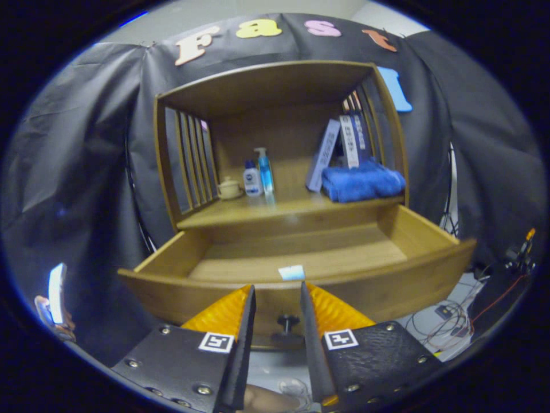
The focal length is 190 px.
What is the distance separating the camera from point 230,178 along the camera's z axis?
0.666m

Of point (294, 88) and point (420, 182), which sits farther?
point (420, 182)

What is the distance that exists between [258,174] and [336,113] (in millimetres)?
426

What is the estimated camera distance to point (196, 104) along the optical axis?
1.555 ft

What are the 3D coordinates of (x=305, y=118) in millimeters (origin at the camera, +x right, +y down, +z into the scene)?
(118, -399, 658)

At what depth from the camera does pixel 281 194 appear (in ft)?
1.964

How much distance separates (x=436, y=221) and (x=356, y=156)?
0.800m

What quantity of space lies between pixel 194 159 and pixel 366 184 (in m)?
0.527

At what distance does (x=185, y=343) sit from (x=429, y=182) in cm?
108.4

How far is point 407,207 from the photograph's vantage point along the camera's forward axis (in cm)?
34.7

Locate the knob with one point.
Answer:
[287,323]

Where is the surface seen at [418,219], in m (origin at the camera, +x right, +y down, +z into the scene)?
(0.265, 0.025, 0.272)

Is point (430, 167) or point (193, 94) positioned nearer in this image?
point (193, 94)

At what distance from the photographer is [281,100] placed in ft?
1.880

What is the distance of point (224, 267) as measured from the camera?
1.308 feet

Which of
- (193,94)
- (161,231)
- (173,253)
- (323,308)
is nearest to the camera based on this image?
(323,308)

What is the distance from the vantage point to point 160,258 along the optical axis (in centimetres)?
29.2

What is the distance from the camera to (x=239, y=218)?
388 millimetres
